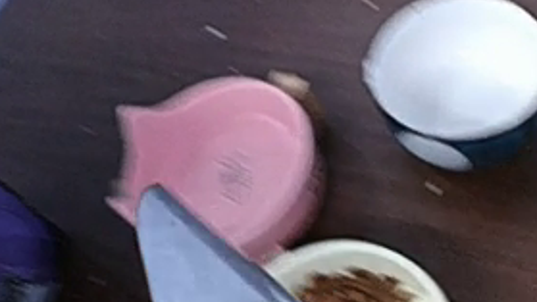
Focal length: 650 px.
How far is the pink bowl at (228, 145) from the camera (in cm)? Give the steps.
Real size ≈ 14.1 cm
Edge pixels: (122, 129), (322, 190)
Size in pixels = √((322 − 122)² + (190 − 129)²) = 209 px
Depth = focal length × real size ÷ size in pixels = 650 × 14.1 ÷ 209 = 43.9 cm
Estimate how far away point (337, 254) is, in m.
0.35
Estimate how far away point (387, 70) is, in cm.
38.5
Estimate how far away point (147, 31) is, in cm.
60.4
